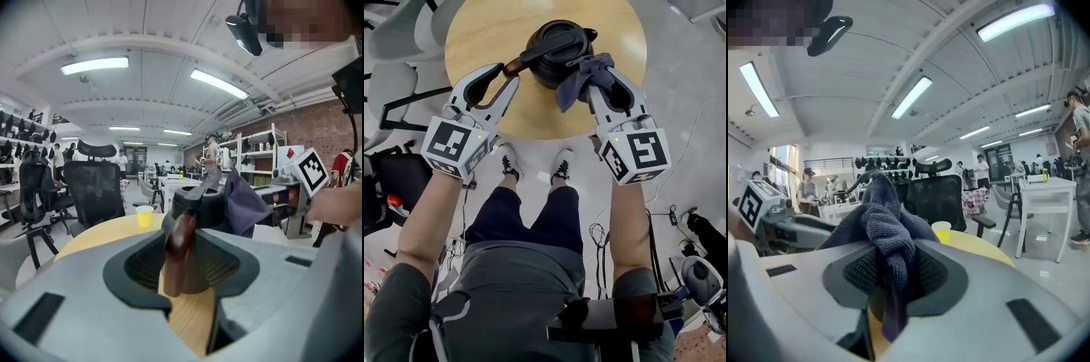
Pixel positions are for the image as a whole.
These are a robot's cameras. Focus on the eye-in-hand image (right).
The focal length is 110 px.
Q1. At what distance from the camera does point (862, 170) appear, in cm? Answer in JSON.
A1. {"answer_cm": 270.8}

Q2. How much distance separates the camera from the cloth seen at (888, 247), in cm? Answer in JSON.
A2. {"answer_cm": 7.1}

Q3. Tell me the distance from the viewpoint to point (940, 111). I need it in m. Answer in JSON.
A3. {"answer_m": 2.838}

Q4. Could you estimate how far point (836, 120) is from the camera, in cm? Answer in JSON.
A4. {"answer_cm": 223.7}

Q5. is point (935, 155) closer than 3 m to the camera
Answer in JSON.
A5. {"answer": false}

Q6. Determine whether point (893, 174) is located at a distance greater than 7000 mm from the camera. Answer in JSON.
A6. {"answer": false}

